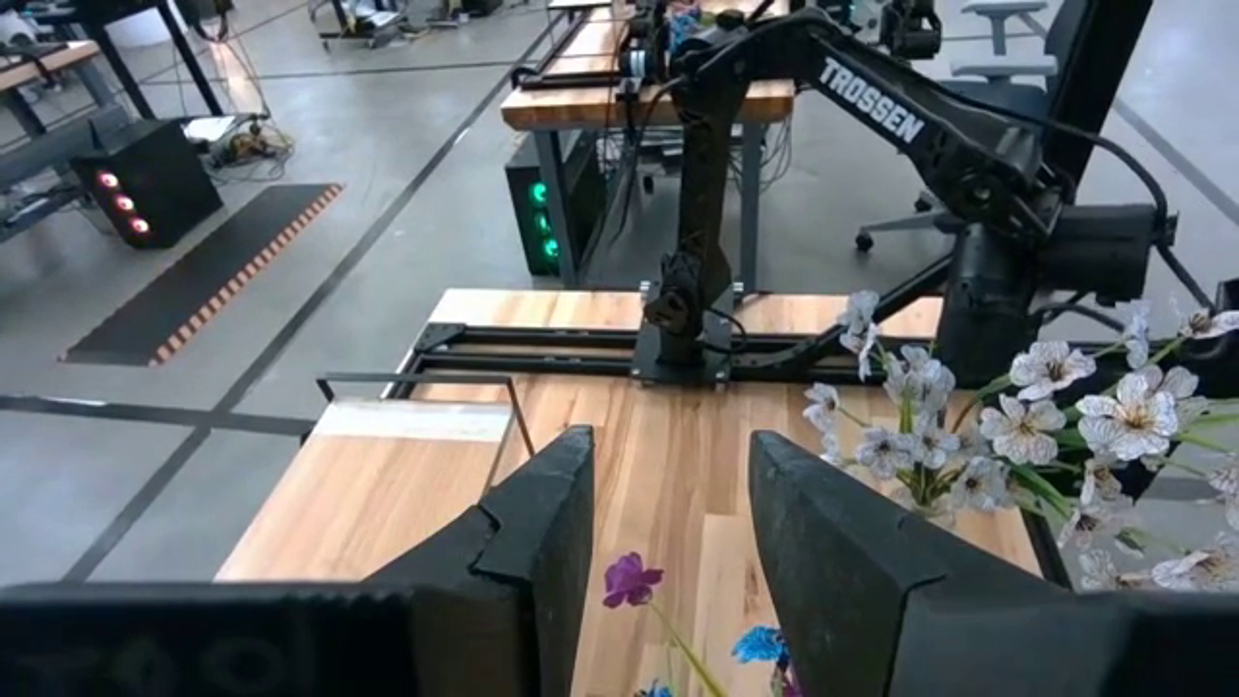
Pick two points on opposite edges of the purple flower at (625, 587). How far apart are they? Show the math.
Real size ≈ 3.0 cm
Opposite edges: (612, 607), (642, 564)
Apparent size = √((642 - 612)² + (607 - 564)²) = 52 px
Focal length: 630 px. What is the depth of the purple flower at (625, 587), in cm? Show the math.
Distance from the camera = focal length · real size / apparent size = 630 · 3.0 / 52 = 36.3 cm
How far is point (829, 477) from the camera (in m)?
0.085
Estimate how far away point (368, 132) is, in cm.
387.0
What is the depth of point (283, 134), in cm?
388.7
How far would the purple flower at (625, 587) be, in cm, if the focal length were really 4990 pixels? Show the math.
Distance from the camera = focal length · real size / apparent size = 4990 · 3.0 / 52 = 287.9 cm
